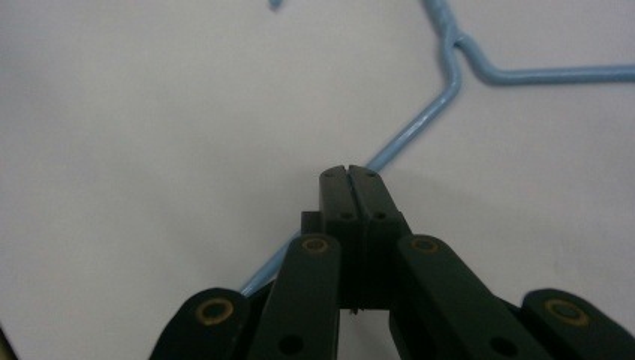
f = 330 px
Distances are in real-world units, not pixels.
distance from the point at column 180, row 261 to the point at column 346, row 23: 110 millimeters.
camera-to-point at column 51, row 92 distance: 146 millimeters.
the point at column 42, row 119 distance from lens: 146 millimeters.
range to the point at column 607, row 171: 99 millimeters.
